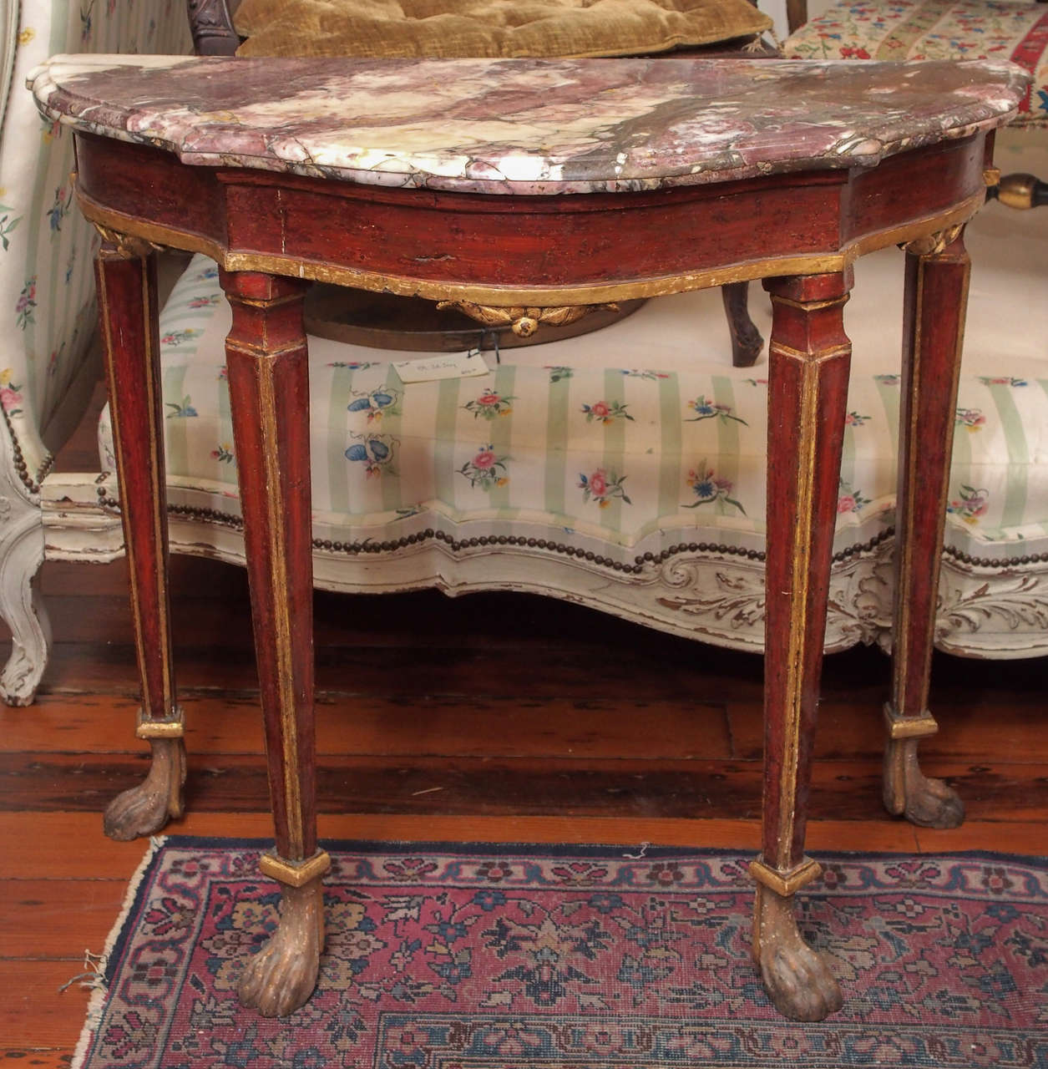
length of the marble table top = 0.87 m.
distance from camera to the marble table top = 1.95 m.
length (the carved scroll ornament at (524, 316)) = 0.16 m.
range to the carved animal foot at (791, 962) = 2.22 m.
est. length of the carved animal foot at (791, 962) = 0.15 m.
